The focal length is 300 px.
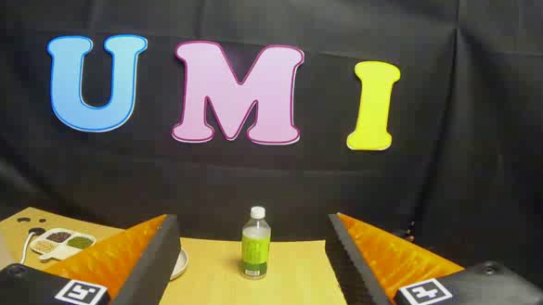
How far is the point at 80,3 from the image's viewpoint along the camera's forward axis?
2.243 ft

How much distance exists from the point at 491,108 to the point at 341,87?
0.529 meters

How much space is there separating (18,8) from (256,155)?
3.271 ft

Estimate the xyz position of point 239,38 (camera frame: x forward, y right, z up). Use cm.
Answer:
(77.5, -8.9, 35.6)

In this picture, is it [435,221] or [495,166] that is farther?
[435,221]

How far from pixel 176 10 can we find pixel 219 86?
0.282 meters

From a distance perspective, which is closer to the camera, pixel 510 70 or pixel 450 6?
pixel 510 70

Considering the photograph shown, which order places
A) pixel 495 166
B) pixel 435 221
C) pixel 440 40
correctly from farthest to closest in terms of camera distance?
pixel 435 221
pixel 440 40
pixel 495 166

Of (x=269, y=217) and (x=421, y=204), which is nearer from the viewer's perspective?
(x=269, y=217)

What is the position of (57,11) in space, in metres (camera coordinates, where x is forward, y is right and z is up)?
(0.677, -0.678, 0.470)

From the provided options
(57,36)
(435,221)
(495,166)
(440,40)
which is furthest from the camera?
(435,221)

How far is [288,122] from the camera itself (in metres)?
0.851

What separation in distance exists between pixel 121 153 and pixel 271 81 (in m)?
0.498

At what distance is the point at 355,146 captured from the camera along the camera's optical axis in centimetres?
91.0

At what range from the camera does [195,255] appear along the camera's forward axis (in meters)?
0.749

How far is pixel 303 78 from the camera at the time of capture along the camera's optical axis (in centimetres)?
82.8

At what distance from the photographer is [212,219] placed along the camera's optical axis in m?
0.894

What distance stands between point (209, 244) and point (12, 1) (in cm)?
113.8

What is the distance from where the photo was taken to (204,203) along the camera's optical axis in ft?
2.885

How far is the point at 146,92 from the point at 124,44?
0.171 meters

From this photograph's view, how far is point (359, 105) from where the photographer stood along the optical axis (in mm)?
879

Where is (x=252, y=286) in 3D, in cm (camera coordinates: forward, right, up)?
(63.5, -4.0, -35.8)

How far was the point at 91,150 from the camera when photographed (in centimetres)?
80.2
